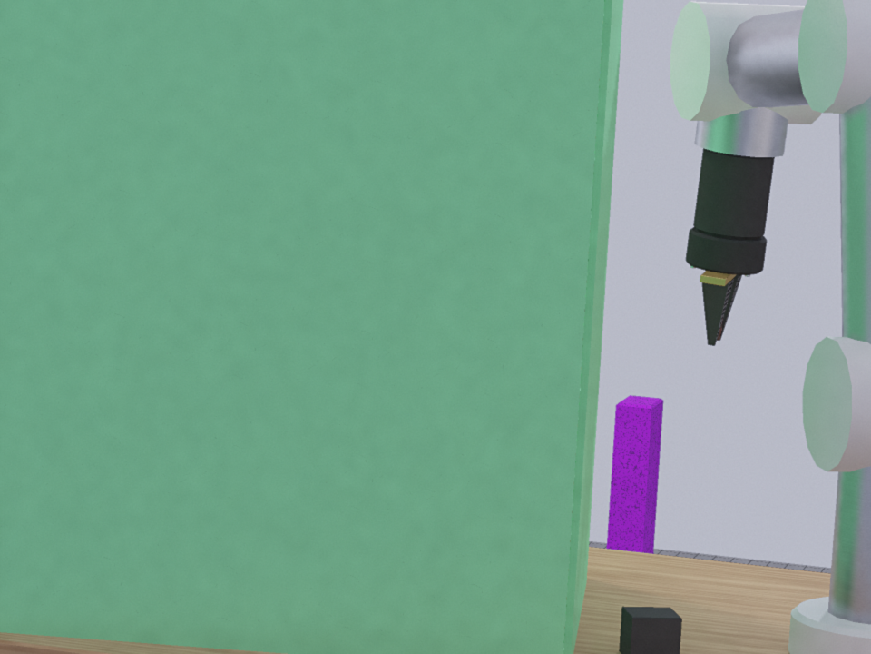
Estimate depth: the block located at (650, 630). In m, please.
2.49 metres
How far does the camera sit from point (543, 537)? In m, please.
2.43 metres
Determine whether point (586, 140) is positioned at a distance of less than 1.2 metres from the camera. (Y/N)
N
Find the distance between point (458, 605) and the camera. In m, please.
2.45 metres
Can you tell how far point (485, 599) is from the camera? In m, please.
2.44 metres
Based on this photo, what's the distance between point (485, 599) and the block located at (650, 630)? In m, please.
0.13 metres
